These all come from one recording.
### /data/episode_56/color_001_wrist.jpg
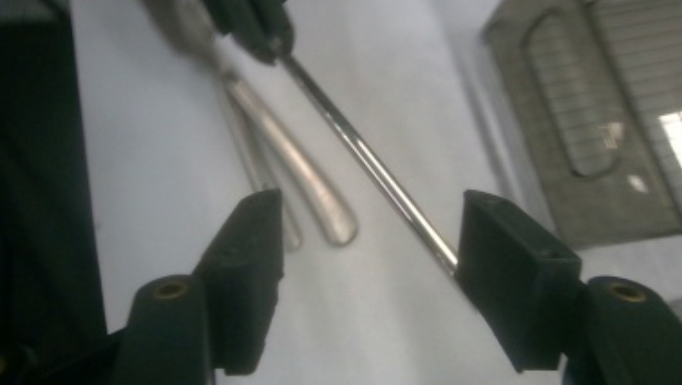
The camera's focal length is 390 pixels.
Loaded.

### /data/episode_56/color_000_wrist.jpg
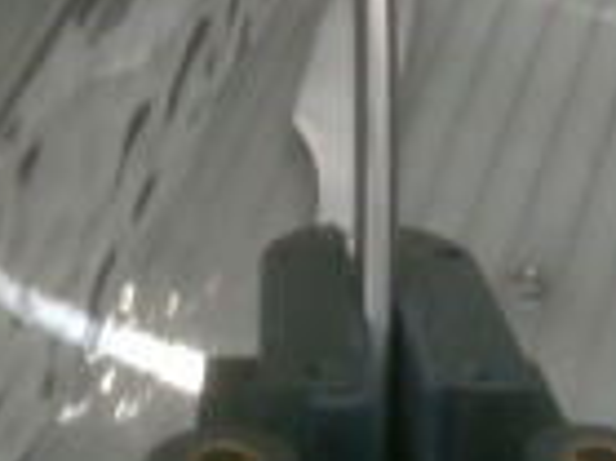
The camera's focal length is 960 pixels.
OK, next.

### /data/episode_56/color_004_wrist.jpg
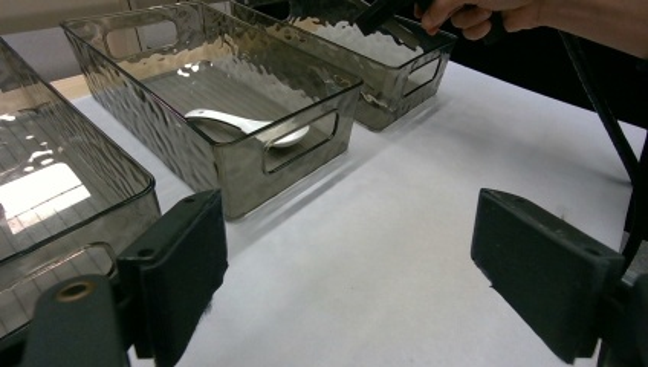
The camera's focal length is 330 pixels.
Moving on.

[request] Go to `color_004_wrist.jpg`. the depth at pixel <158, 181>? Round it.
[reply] 28 centimetres
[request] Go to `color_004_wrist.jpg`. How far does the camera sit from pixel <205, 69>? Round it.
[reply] 43 centimetres
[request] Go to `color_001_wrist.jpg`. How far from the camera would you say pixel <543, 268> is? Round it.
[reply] 7 centimetres
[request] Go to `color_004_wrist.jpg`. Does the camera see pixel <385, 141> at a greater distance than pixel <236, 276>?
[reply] yes
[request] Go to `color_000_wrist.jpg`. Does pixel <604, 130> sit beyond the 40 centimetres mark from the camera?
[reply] no
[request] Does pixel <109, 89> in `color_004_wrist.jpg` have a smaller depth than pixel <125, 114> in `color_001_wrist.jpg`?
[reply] no
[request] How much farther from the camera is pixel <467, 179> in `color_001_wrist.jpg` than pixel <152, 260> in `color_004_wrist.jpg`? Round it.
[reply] 16 centimetres
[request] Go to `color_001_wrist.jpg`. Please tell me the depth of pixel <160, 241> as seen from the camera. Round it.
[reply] 20 centimetres
